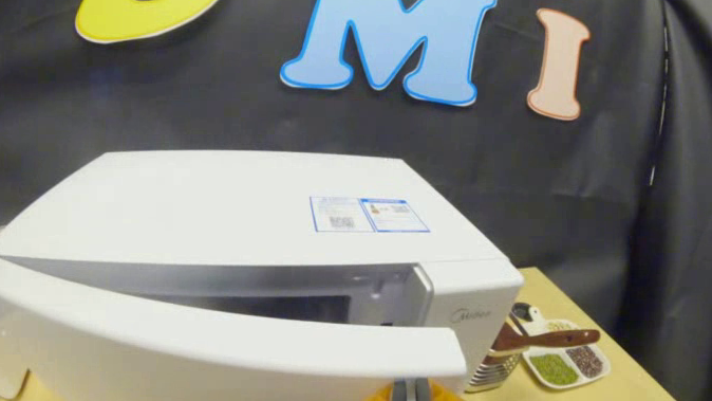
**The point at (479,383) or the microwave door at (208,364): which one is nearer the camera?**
The microwave door at (208,364)

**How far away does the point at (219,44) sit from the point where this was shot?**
About 0.449 meters

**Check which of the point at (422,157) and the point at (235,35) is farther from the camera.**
The point at (422,157)

